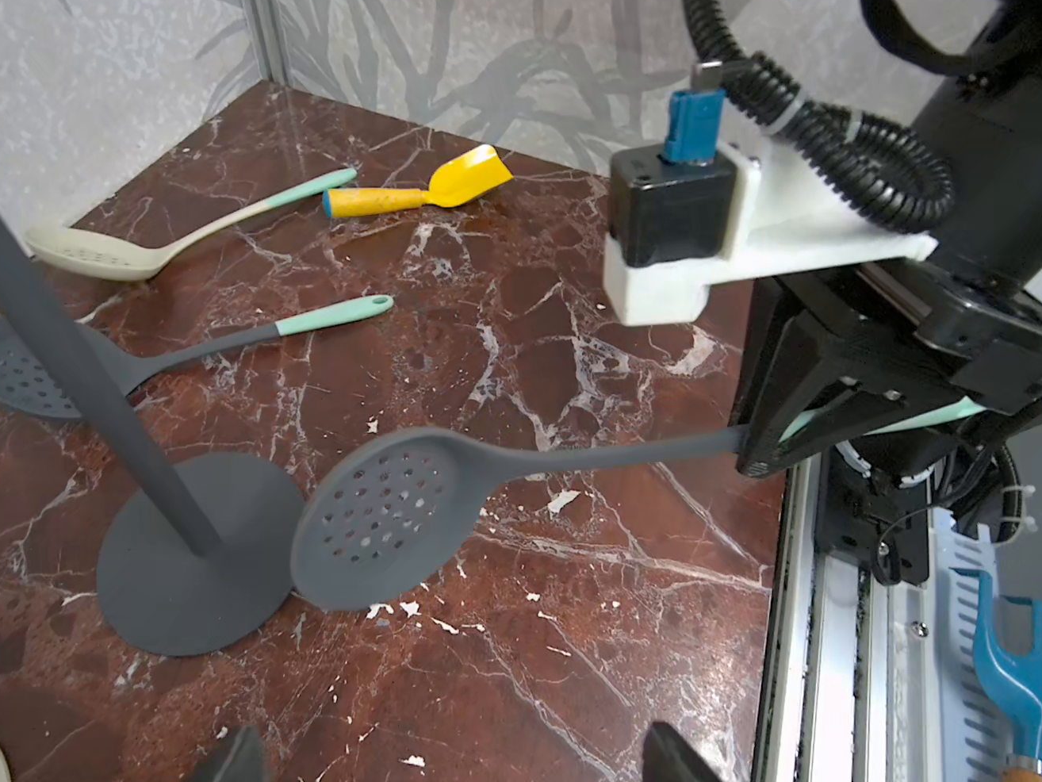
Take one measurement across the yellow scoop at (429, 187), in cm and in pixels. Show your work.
Physical span ≈ 19.7 cm
Edge pixels: (330, 216), (505, 165)
Span in pixels = √((505 − 330)² + (216 − 165)²) = 182 px
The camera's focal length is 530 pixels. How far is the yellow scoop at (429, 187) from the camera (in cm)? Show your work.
Distance = focal length × physical span / span in pixels = 530 × 19.7 / 182 = 57.4 cm
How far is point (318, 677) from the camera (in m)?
0.329
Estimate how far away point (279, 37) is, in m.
0.722
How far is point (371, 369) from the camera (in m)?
0.459
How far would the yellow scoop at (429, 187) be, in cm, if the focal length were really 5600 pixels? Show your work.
Distance = focal length × physical span / span in pixels = 5600 × 19.7 / 182 = 606.2 cm
